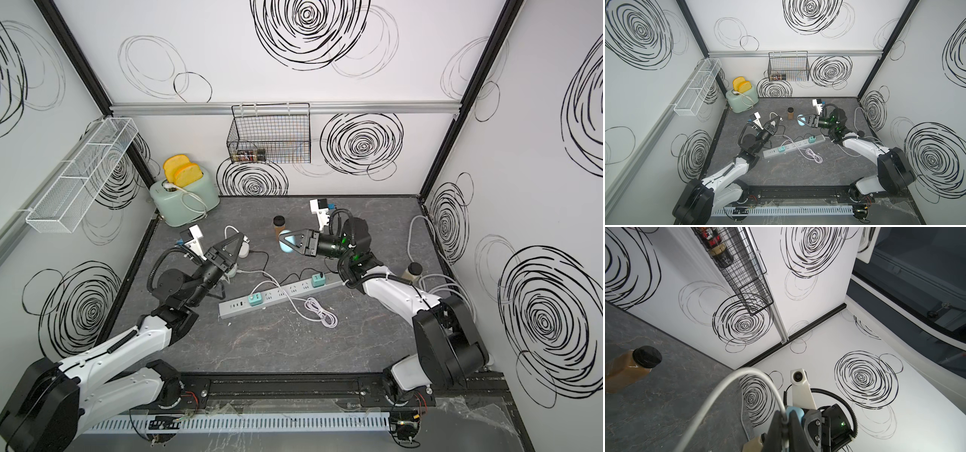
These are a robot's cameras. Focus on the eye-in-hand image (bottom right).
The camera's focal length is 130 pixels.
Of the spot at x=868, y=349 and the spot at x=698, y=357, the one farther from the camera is the spot at x=868, y=349.
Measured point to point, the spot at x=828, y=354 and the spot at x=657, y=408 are 81.4 cm apart.
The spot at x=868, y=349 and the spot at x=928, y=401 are 34.2 cm apart.
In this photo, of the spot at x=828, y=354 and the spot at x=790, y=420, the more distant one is the spot at x=828, y=354.
